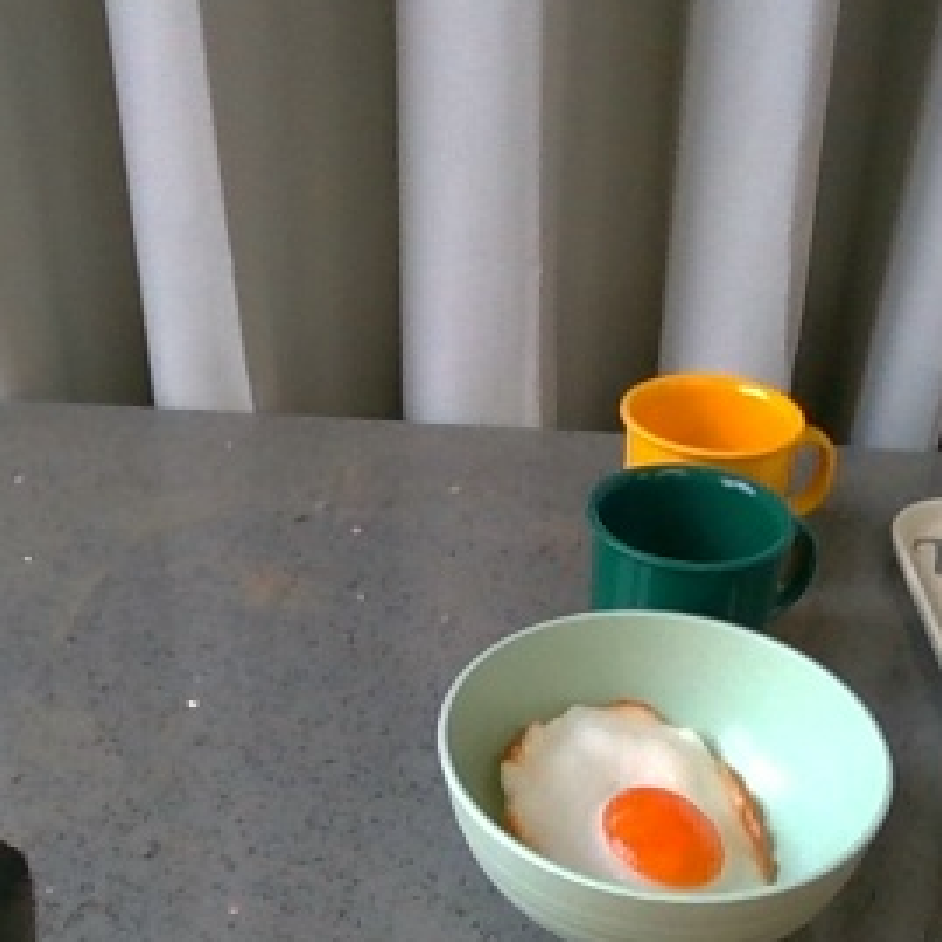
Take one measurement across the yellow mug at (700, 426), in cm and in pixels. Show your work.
Physical span ~ 9.7 cm
Edges: (620, 404), (836, 463)
Span in the image = sqrt((836 - 620)**2 + (463 - 404)**2) = 224 px
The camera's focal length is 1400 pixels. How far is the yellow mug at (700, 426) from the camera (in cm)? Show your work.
Depth = focal length * physical span / span in the image = 1400 * 9.7 / 224 = 60.6 cm
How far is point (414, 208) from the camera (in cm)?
65.7
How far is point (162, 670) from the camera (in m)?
0.530
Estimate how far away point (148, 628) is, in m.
0.553
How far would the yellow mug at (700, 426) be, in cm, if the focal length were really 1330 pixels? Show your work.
Depth = focal length * physical span / span in the image = 1330 * 9.7 / 224 = 57.6 cm
